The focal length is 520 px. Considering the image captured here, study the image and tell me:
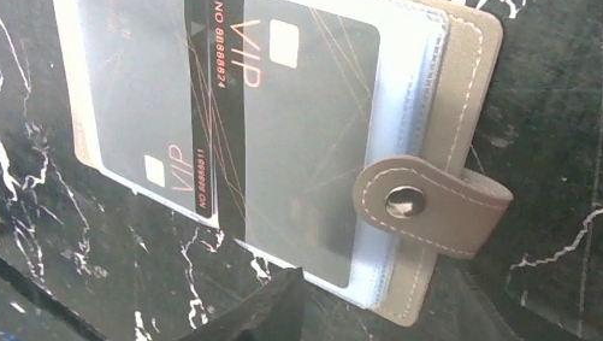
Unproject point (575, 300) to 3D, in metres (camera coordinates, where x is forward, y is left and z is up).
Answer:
(0.133, -0.076, -0.036)

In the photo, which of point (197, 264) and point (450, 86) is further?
point (197, 264)

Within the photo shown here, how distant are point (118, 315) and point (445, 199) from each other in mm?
227

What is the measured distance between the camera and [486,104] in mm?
128

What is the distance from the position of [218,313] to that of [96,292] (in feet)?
0.316

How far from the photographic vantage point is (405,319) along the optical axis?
0.566 feet

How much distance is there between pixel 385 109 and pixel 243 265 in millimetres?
106

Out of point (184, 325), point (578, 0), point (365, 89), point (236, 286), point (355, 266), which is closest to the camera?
point (578, 0)

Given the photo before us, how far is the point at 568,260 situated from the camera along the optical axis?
0.130 metres

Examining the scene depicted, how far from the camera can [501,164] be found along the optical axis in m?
0.132

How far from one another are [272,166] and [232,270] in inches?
2.85

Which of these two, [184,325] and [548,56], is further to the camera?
[184,325]

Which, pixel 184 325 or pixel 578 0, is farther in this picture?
pixel 184 325

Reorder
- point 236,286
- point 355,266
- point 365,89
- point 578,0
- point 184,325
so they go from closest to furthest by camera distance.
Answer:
point 578,0, point 365,89, point 355,266, point 236,286, point 184,325

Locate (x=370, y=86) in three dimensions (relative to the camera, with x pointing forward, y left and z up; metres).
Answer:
(0.134, -0.018, 0.021)

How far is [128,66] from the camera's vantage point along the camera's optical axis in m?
0.184

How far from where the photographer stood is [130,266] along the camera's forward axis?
0.877 ft

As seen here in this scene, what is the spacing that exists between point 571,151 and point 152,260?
7.65 inches

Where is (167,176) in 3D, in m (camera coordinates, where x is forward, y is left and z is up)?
(0.198, 0.047, -0.003)

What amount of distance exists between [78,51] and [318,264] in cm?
11.3

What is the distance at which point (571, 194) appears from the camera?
0.404ft

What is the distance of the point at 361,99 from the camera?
137 millimetres

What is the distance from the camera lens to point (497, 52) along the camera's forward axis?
4.77 inches
